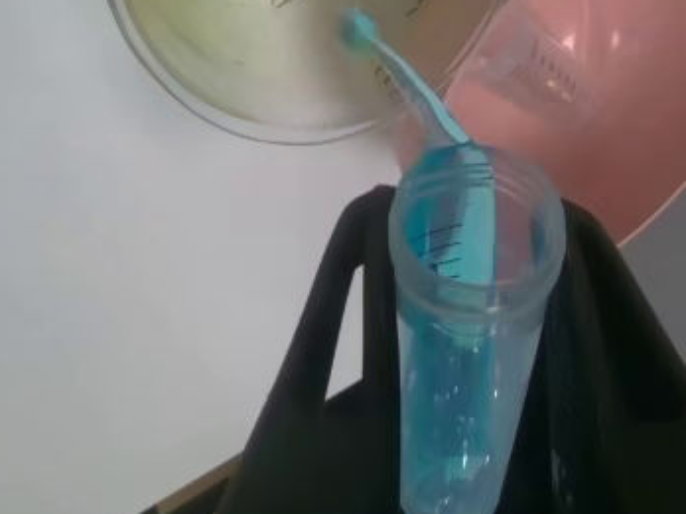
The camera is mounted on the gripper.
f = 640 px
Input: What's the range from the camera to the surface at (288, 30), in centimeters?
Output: 23.2 centimeters
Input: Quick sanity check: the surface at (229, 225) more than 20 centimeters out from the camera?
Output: Yes
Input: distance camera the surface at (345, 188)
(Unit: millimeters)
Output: 291 millimeters
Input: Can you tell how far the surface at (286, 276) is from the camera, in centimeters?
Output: 31.2 centimeters
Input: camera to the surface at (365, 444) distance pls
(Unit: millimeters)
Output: 76 millimeters
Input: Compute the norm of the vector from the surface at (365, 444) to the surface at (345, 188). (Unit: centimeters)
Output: 22.1 centimeters
